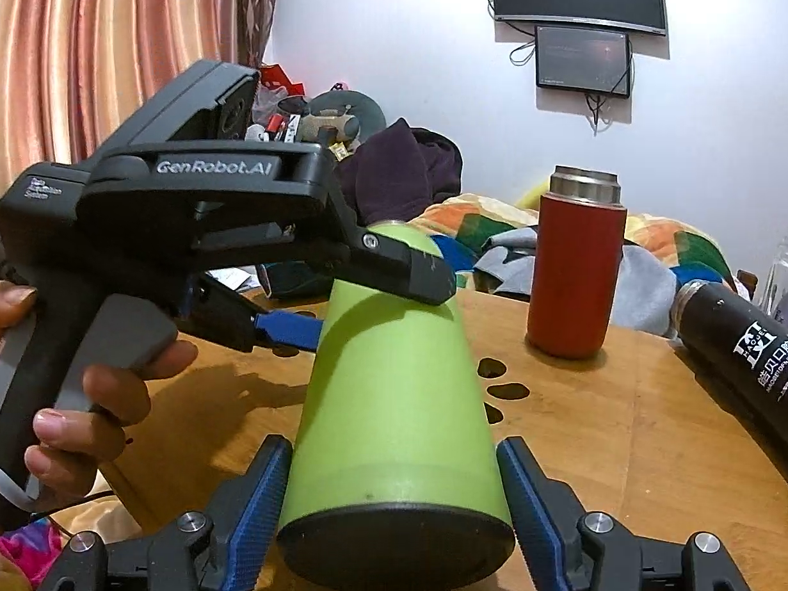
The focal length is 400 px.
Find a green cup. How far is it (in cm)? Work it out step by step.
Position in the image: (394, 408)
Edges: (298, 429), (496, 460)
Span in the image = √((496 - 298)² + (460 - 429)²) = 200 px
Physical span ≈ 5.6 cm
Distance from the camera = focal length × physical span / span in the image = 400 × 5.6 / 200 = 11.2 cm
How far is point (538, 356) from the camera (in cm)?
26.1
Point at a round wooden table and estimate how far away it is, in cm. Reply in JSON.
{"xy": [656, 434], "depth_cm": 18.3}
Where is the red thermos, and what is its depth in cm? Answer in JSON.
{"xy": [576, 267], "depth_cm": 22.6}
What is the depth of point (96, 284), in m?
0.108
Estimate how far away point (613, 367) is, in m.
0.248
